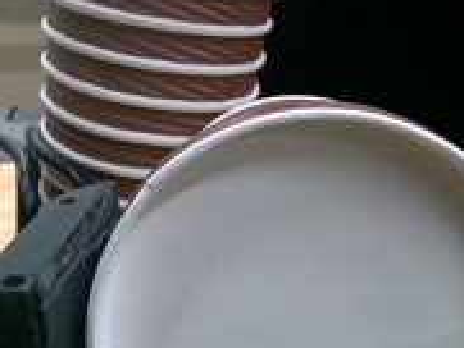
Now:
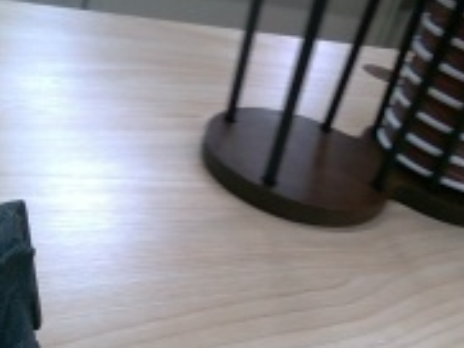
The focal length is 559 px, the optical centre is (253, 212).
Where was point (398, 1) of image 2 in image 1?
hidden
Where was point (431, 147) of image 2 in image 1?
out of view
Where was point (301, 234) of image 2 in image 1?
out of view
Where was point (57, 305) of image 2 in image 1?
out of view
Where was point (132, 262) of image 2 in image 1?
out of view
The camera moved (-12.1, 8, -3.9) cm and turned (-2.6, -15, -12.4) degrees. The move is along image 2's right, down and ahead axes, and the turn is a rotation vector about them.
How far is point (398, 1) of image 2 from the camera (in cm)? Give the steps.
Match in image 1: hidden, so can't triangulate
Depth by eye ≈ 191.2 cm
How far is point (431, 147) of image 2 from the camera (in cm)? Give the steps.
Match in image 1: out of view, so can't triangulate
Depth by eye ≈ 30.8 cm
